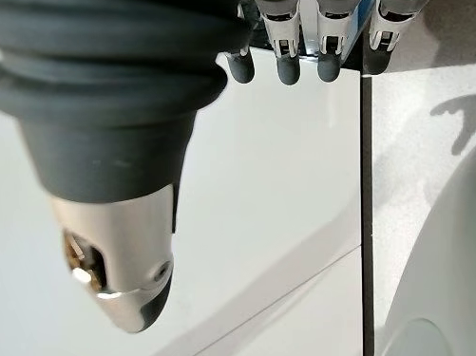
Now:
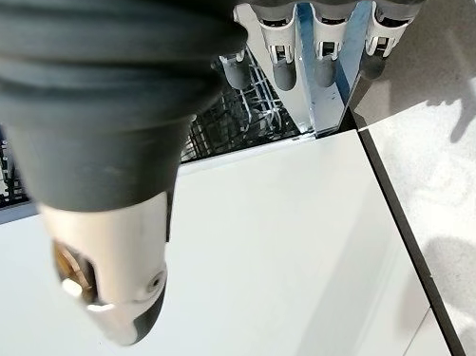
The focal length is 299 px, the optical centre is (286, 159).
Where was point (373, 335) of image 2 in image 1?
[305, 250]
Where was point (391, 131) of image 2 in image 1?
[392, 87]
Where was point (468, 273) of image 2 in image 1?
[404, 232]
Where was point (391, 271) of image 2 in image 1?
[340, 209]
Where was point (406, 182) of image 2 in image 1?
[385, 139]
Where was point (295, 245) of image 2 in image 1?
[265, 155]
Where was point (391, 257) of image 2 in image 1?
[345, 197]
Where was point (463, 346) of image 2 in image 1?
[374, 284]
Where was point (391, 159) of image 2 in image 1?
[382, 114]
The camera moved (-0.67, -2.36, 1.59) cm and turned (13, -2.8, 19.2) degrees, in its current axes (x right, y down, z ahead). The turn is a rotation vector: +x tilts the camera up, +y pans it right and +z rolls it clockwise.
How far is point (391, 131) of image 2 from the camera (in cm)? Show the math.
Same point in image 1: (392, 87)
Lens distortion: small
With the camera's turn undone = (392, 87) rotated by (-13, 2.8, -19.2) degrees = (386, 122)
Shift in y = 122 - 131 = -9 px, too small to triangulate
Estimated depth ≈ 69.7 cm
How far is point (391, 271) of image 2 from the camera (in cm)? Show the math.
Same point in image 1: (340, 209)
Lens distortion: small
With the camera's turn undone = (340, 209) rotated by (-13, 2.8, -19.2) degrees = (385, 257)
Shift in y = 257 - 271 = -14 px
Pixels from centre = 257 - 159 = 98 px
Depth = (focal length · move down - pixels from centre · move ahead) / shift = (299 · (-2.36) - 98 · 1.59) / (-14) = (-705.64 - 155.82) / (-14) = -861.46 / (-14) = 61.5 cm
